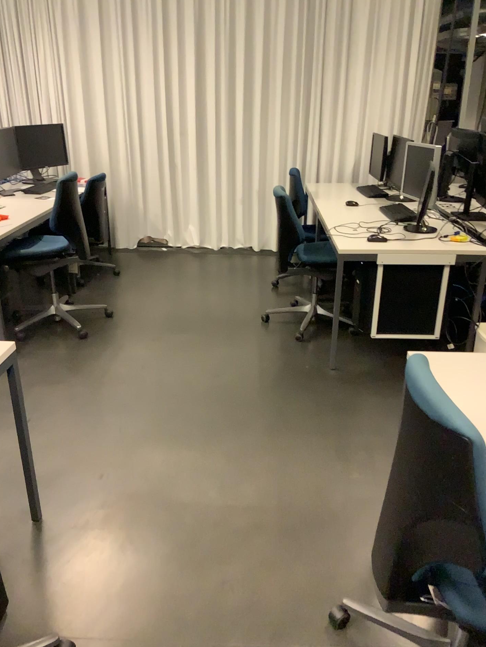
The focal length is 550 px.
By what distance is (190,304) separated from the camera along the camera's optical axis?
4.17 metres

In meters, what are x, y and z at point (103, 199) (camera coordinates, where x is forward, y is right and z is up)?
(4.76, -1.22, 1.08)

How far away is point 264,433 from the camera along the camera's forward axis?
8.59 ft

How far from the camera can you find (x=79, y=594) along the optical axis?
1.77 metres

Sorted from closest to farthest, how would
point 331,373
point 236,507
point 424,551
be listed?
point 424,551 → point 236,507 → point 331,373

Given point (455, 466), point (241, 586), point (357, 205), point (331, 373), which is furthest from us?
point (357, 205)

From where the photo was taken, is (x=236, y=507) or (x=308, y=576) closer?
(x=308, y=576)

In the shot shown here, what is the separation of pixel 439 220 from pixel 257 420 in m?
1.93

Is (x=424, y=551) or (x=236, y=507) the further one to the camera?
(x=236, y=507)

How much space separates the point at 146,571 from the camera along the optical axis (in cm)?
185

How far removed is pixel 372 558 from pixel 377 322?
1916 millimetres

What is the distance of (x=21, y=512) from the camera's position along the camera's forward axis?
209 centimetres

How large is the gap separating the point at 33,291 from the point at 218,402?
223 cm

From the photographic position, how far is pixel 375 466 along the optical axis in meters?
2.37

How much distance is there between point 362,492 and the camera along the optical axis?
7.31 ft

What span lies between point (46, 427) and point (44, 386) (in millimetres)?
428

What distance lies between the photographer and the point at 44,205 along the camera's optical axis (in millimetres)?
3763

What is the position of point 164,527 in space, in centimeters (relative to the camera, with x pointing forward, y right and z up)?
(204, -29, -76)

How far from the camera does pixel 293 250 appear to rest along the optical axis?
3.61 meters

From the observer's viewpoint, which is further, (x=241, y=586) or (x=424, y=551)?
(x=241, y=586)

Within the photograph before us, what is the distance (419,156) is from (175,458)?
8.53 feet

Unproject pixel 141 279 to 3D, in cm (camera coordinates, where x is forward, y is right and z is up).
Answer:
(472, -87, 38)

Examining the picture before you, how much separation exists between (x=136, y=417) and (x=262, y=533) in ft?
3.19
